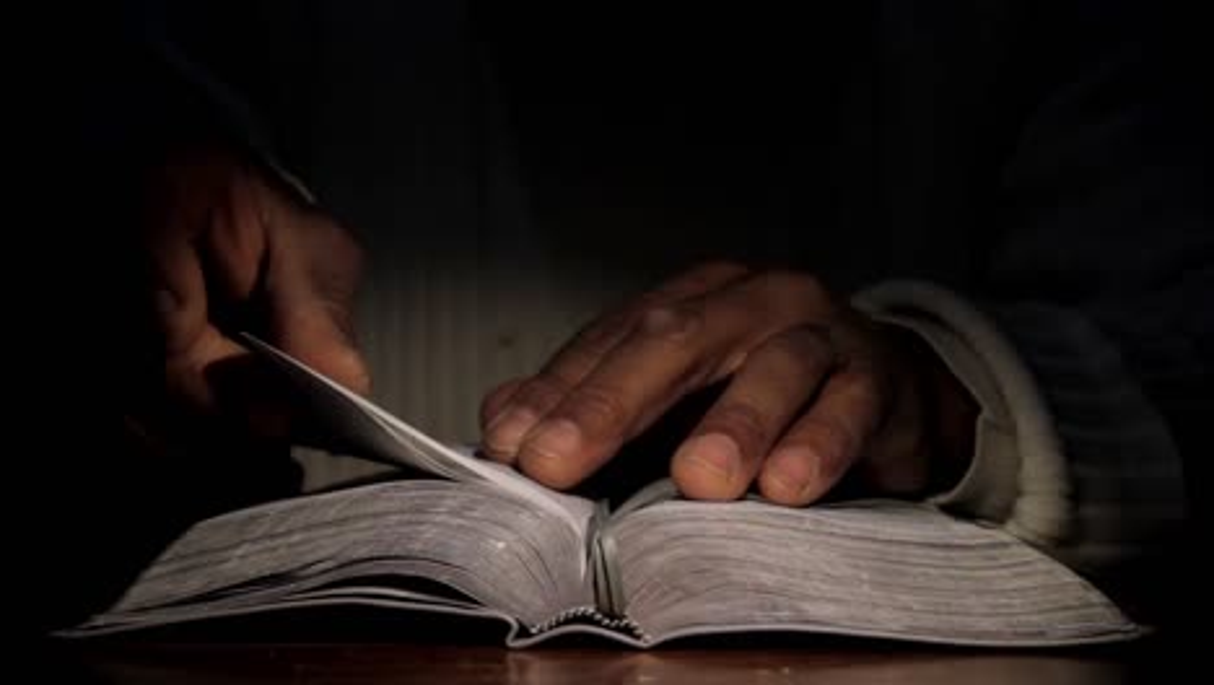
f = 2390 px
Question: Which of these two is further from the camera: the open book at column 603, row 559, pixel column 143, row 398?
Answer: pixel column 143, row 398

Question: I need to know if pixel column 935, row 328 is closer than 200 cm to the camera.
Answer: Yes.

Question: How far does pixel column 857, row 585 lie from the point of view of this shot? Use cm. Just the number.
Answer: 61.9

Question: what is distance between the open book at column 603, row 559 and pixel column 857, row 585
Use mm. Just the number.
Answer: 72

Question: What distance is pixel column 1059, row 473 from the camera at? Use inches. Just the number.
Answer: 29.2

